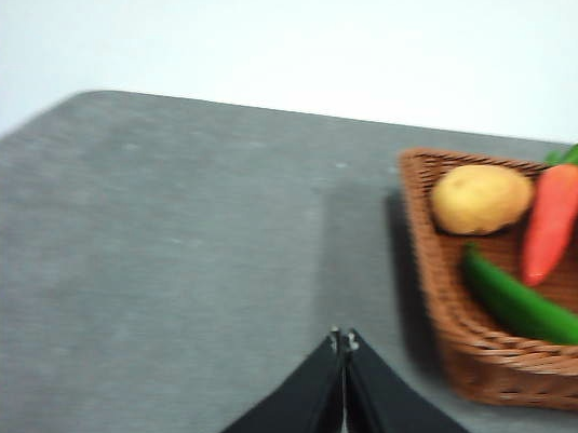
The orange carrot near (552, 218) width?
1: 8 cm 2: 4 cm
2: 4 cm
What's the as-the-crow-flies distance from the basket near (509, 364) to the orange carrot near (552, 218)?
1: 57 cm 2: 35 cm 3: 94 cm 4: 21 cm
4: 21 cm
what is distance of the basket near (509, 364) to the camera
1: 23 cm 2: 41 cm 3: 13 cm
1: 23 cm
Which is farther out, the orange carrot near (552, 218) or the pepper near (529, 308)?
1: the pepper 2: the orange carrot
2: the orange carrot
